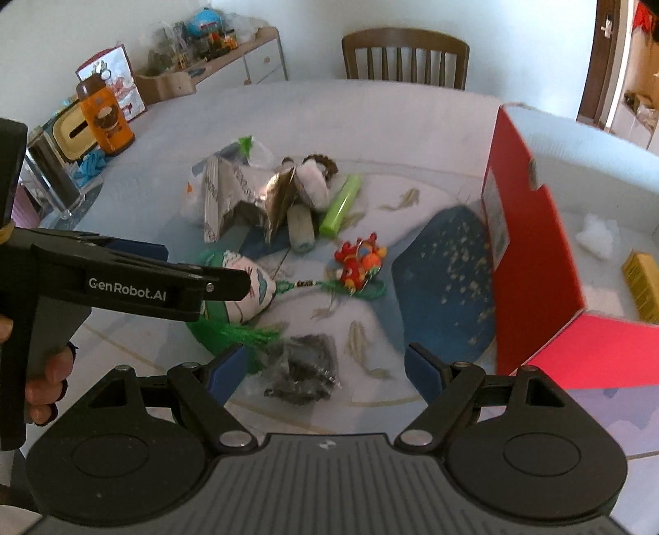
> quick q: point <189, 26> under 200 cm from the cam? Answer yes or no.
yes
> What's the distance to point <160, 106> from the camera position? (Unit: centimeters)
approximately 65.3 cm
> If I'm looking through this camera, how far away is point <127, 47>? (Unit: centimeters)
approximately 61.1 cm
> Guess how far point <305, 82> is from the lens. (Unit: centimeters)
approximately 55.8 cm
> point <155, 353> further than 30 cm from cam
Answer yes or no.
no
